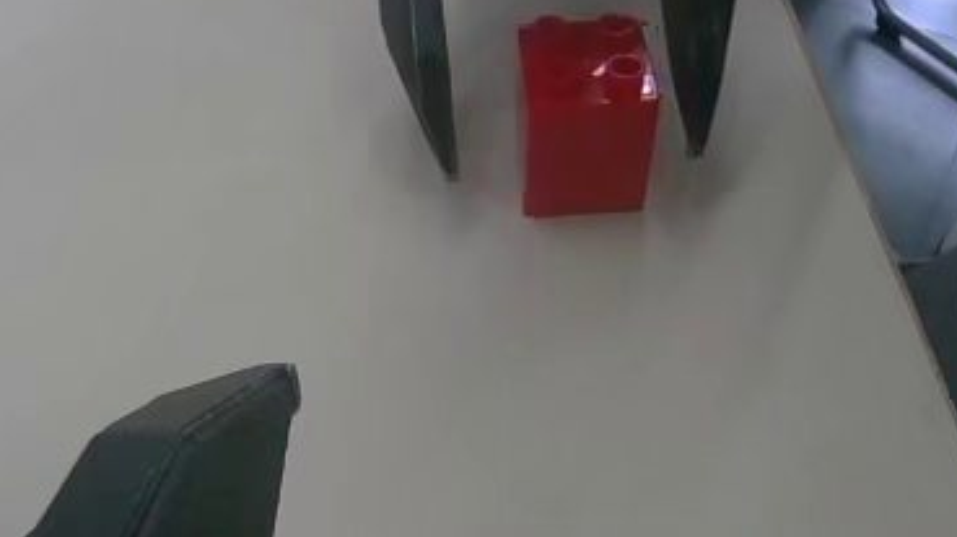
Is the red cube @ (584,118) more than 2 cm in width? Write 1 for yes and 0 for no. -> 1
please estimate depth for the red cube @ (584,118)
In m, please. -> 0.237 m
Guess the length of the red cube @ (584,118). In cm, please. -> 4.7 cm
